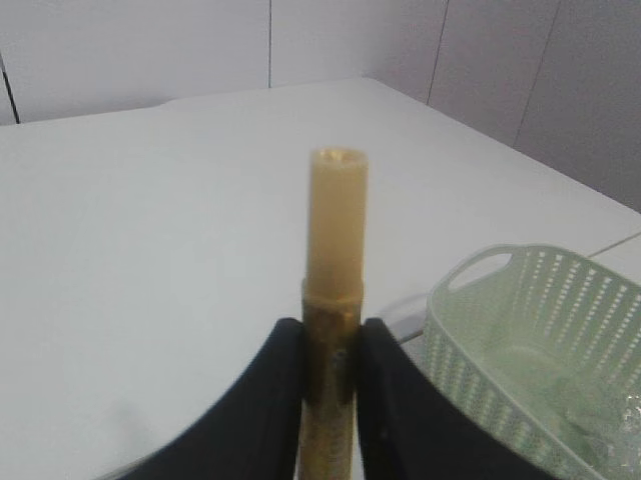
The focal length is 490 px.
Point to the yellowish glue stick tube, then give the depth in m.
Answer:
(335, 280), 0.106 m

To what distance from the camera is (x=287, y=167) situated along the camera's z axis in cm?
64.7

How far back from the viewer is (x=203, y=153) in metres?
0.662

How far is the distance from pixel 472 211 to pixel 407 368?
1.732ft

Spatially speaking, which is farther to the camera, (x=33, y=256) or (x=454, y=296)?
(x=33, y=256)

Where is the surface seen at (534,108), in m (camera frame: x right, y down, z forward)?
(0.530, -0.289, 1.233)

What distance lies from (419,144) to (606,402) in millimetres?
466

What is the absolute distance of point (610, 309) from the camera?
1.198 feet

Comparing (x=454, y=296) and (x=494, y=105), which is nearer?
(x=454, y=296)

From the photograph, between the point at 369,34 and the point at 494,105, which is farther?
the point at 494,105

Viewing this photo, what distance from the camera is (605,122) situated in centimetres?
109.7

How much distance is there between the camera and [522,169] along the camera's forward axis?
69.5 centimetres

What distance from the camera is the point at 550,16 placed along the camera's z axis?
113.8cm

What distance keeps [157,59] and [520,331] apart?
2.109ft

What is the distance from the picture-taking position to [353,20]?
2.946 ft

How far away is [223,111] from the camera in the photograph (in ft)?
2.590

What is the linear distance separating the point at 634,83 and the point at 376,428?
1.174 meters

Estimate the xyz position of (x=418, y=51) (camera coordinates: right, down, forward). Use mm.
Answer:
(199, -354, 1009)
